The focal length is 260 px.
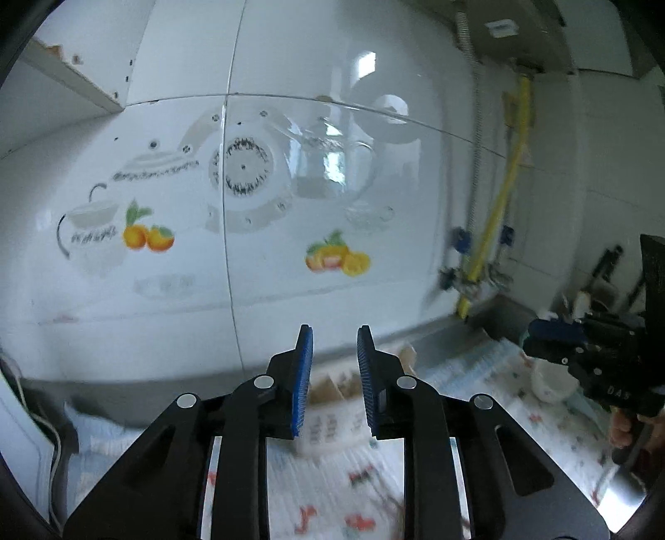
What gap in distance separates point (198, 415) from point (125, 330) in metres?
0.293

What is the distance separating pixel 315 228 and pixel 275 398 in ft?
0.857

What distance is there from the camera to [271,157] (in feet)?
0.869

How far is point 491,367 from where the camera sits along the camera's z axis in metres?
0.474

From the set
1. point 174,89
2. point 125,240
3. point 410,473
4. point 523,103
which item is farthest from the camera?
point 523,103

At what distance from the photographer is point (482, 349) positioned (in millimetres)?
523

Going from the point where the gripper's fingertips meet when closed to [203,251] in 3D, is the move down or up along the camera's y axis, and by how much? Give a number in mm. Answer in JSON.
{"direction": "up", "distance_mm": 54}

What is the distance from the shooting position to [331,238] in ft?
1.090

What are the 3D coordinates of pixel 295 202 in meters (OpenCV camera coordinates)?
(-0.047, -0.079, 0.296)

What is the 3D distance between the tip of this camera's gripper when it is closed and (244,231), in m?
0.198

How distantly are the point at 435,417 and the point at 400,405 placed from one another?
0.015 m

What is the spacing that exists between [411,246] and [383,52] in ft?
1.020

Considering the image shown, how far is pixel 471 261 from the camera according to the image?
1.581 feet

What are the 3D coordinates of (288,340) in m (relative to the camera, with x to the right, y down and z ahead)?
(-0.067, 0.103, 0.356)

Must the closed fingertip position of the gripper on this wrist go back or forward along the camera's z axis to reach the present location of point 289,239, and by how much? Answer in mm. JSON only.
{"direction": "forward", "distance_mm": 177}

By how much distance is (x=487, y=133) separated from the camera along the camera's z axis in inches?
15.88

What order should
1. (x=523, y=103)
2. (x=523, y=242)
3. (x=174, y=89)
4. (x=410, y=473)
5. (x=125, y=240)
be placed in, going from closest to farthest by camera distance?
(x=410, y=473), (x=174, y=89), (x=125, y=240), (x=523, y=103), (x=523, y=242)

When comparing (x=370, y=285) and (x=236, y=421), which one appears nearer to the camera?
(x=236, y=421)

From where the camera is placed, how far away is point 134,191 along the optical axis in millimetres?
205

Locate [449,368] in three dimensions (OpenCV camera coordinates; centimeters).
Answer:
(25.7, 22.2, 50.1)

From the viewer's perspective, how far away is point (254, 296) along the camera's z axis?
12.27 inches

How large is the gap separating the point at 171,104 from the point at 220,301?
0.799ft

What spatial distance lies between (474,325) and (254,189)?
555mm

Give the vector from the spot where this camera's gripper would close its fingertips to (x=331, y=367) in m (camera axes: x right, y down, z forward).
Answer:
(-0.005, 0.098, 0.195)

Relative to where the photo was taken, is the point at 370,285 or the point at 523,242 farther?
the point at 523,242

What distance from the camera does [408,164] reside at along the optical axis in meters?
0.347
